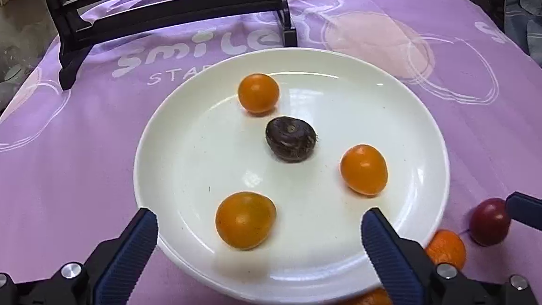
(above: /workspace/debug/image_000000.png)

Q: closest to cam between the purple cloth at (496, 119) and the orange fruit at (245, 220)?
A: the orange fruit
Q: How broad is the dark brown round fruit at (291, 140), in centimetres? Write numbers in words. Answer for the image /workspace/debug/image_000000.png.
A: four centimetres
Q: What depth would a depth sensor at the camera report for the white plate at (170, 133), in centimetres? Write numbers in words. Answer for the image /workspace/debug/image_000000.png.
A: twenty-six centimetres
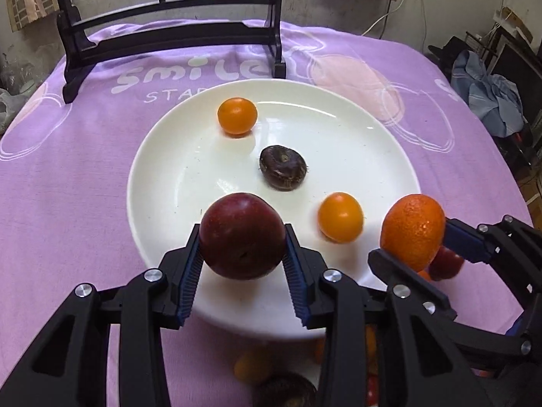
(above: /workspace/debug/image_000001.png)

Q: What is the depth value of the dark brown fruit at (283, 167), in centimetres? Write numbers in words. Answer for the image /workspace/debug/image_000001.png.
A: nineteen centimetres
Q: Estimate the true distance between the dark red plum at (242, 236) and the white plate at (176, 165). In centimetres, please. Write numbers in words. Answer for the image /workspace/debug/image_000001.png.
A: fourteen centimetres
